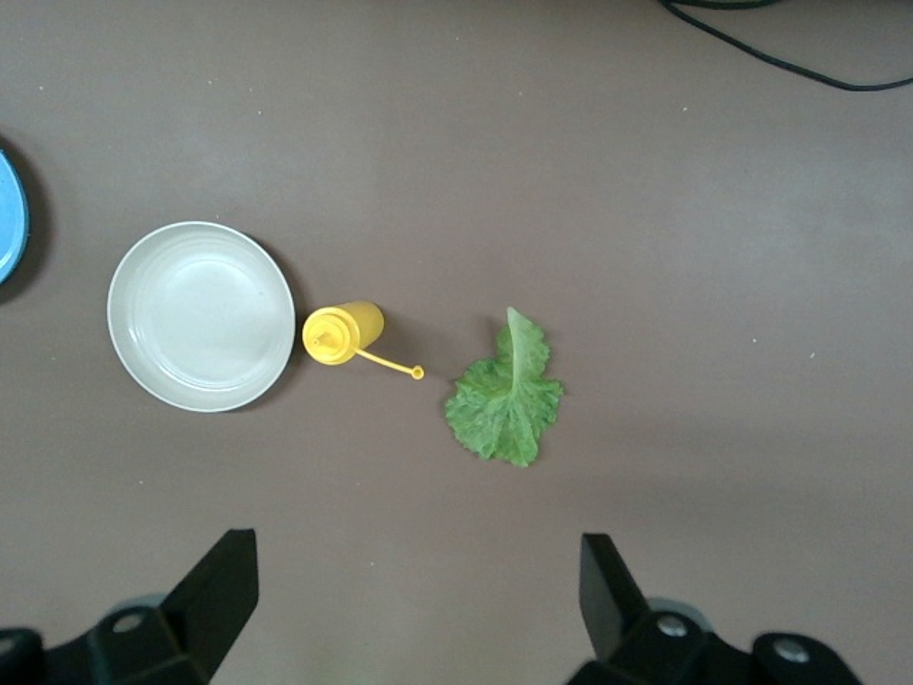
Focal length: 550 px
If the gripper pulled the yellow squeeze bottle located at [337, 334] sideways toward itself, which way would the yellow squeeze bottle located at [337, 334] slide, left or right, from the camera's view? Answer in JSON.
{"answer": "right"}
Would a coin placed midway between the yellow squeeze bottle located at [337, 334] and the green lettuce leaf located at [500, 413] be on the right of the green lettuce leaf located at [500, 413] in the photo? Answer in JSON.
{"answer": "no"}
